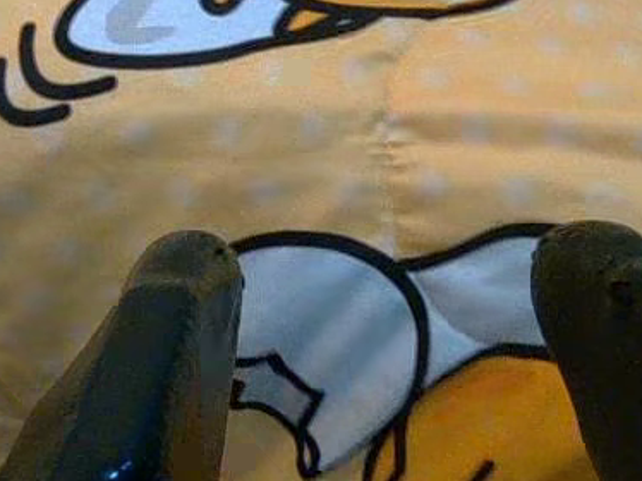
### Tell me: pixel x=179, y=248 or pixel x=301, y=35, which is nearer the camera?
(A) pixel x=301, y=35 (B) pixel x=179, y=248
B

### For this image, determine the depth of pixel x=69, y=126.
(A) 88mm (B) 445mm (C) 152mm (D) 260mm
D

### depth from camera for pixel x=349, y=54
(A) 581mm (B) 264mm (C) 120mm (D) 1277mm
B

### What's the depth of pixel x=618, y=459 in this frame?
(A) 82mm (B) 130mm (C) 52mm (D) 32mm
A

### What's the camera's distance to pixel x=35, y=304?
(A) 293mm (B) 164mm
A

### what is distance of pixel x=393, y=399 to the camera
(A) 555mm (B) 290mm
B

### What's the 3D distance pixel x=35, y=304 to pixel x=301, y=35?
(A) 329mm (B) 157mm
B

